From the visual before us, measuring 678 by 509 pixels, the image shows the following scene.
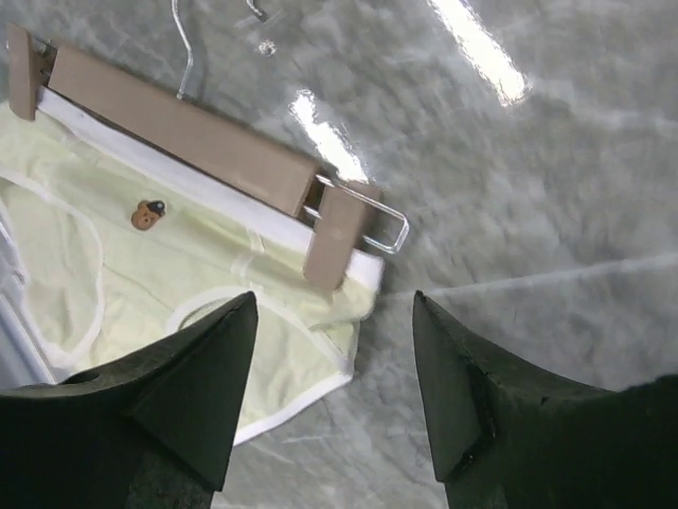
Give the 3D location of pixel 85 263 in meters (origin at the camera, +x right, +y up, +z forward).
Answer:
(-0.188, -0.008, 0.296)

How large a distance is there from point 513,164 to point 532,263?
4.4cm

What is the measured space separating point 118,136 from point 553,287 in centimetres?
25.3

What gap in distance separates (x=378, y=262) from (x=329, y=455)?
0.126 meters

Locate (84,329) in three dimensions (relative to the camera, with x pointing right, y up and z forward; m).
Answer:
(-0.197, -0.058, 0.309)

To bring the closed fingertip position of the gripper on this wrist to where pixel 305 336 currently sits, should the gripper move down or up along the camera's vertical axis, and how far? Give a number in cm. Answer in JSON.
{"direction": "down", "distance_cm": 2.9}

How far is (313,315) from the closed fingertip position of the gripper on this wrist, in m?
0.072

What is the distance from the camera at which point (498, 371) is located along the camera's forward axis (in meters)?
0.080

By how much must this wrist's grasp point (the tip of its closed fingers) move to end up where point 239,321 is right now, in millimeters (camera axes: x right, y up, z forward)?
(-27, -2, -24)

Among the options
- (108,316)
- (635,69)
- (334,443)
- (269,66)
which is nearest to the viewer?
(635,69)

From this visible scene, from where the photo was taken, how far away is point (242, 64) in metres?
0.223

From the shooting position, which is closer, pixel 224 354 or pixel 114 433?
pixel 114 433

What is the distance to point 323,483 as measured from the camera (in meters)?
0.249

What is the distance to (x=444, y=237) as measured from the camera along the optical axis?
196mm

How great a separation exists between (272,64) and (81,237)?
0.626ft

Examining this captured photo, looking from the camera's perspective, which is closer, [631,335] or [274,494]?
[631,335]

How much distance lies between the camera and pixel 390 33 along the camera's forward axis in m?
0.190

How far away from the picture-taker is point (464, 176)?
0.617ft

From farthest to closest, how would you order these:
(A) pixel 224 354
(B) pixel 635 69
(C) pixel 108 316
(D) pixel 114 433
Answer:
(C) pixel 108 316, (B) pixel 635 69, (A) pixel 224 354, (D) pixel 114 433

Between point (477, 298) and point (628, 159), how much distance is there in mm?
83

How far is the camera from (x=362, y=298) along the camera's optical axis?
0.207 meters

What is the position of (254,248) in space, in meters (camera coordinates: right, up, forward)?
(-0.053, 0.002, 0.237)

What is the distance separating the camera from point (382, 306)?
215 millimetres

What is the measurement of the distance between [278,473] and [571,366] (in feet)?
0.613

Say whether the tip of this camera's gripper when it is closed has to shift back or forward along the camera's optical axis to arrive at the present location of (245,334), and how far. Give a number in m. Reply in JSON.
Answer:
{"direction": "back", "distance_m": 0.018}

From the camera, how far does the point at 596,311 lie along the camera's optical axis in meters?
0.176
